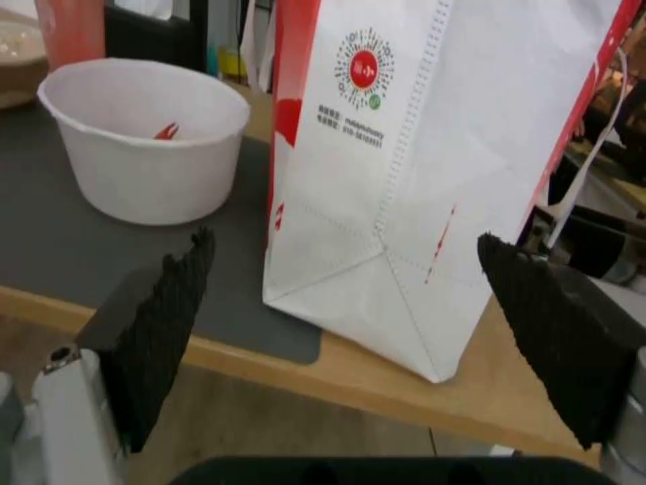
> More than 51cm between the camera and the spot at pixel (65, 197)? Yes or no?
No.
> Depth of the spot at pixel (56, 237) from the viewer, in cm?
Close to 34.0cm.
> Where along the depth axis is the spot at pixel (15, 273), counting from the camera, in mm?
299mm.
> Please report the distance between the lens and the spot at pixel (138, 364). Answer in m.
Maybe 0.076m.
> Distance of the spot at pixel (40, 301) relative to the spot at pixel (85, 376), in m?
approx 0.308m
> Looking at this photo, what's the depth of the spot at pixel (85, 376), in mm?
About 64mm from the camera.
